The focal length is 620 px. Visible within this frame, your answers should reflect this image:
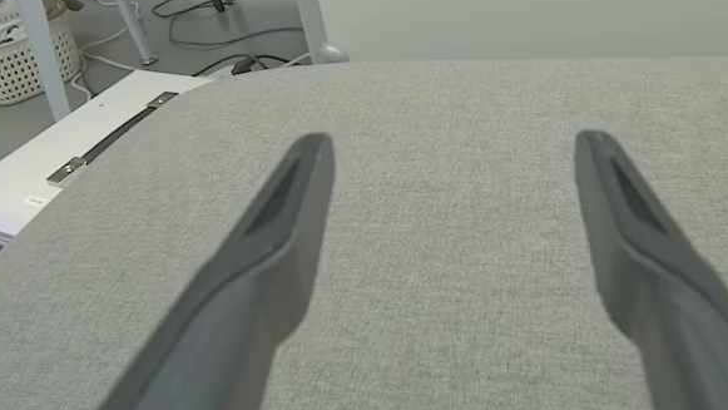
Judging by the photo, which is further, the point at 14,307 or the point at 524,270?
the point at 14,307

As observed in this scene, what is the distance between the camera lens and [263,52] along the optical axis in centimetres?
134.8

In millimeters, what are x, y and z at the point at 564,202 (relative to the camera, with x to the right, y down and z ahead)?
(96, -1, 287)

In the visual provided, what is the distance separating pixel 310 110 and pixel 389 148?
8.2 cm

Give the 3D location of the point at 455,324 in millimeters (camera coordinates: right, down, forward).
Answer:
(38, 47, 253)

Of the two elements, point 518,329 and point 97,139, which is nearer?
point 518,329

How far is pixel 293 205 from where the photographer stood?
0.089 meters

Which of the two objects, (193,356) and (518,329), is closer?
(193,356)

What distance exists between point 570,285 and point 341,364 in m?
0.098

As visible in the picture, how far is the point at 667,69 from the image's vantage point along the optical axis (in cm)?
36.6

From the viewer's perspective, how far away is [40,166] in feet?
2.608

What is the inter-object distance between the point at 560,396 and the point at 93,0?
1906mm

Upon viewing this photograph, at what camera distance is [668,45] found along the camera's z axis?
0.586m

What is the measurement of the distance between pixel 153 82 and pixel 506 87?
2.280 ft

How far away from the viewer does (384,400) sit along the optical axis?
23.7 cm

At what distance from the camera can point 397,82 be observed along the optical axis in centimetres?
41.7

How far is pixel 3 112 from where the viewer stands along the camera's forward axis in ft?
4.846
